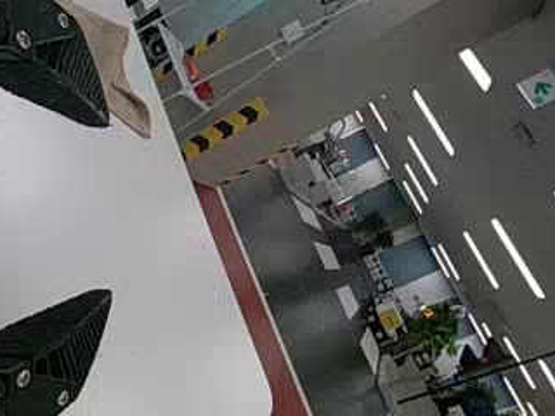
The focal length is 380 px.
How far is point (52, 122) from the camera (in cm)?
42.0
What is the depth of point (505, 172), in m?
4.44
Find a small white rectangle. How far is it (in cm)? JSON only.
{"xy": [543, 89], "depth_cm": 264.9}
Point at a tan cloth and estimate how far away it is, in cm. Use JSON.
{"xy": [106, 35], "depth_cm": 52.8}
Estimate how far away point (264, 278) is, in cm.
351.7
